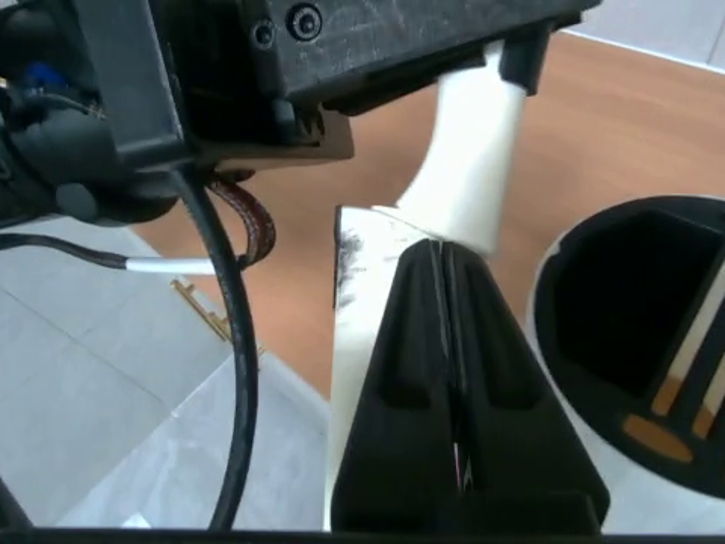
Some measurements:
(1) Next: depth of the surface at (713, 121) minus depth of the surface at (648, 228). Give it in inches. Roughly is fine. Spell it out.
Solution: twelve inches
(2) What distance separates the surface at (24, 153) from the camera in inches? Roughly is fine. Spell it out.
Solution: six inches
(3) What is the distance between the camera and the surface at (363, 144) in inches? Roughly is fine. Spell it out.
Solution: twenty-five inches
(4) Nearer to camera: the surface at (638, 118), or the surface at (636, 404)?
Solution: the surface at (636, 404)
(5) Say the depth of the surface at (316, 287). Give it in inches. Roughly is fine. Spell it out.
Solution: twenty inches
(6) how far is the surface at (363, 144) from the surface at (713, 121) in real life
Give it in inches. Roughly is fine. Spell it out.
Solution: seventeen inches
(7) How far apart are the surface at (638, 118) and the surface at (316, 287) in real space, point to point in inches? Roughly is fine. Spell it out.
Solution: seventeen inches
